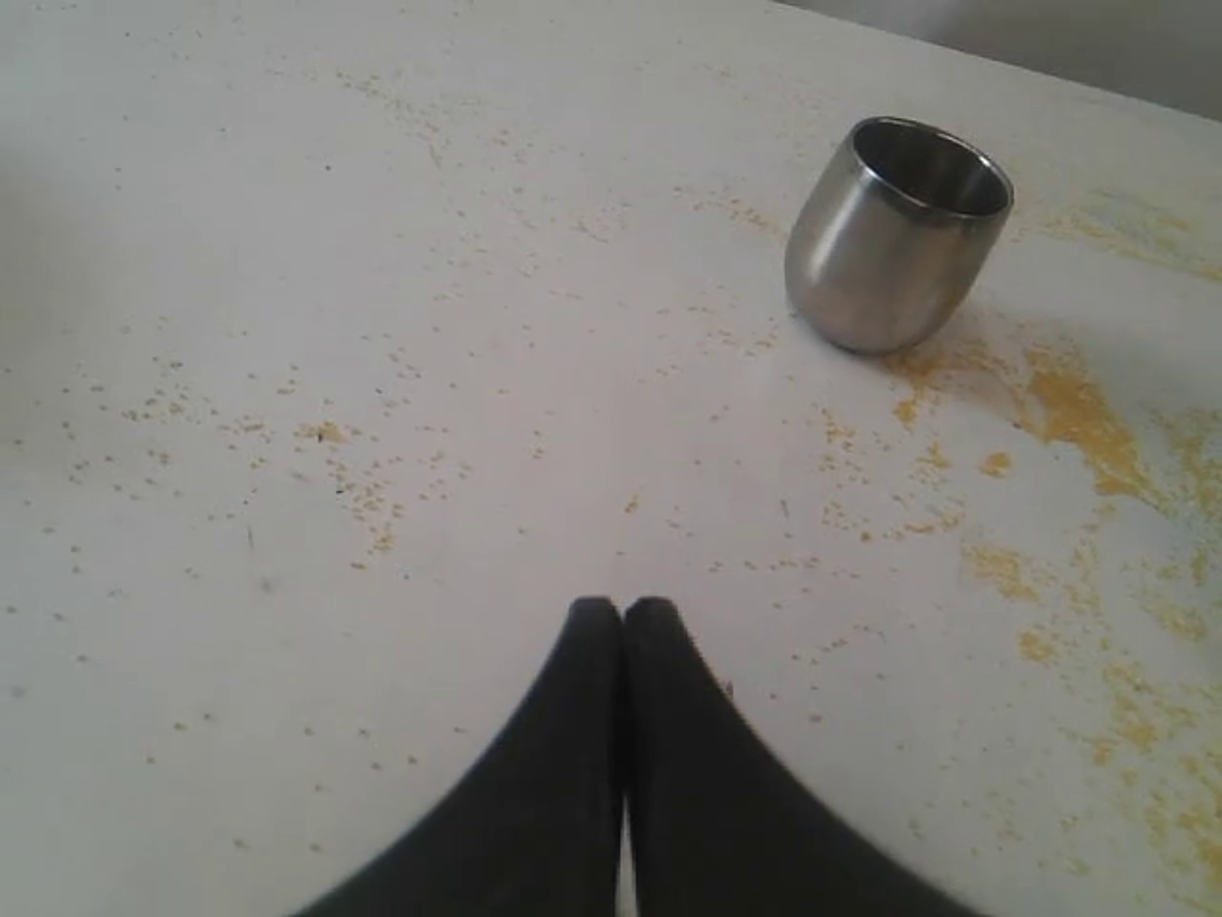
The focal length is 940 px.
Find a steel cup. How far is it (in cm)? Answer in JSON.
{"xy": [896, 234], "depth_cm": 33.6}
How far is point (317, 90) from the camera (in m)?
0.424
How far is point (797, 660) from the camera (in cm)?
26.8
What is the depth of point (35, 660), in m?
0.218
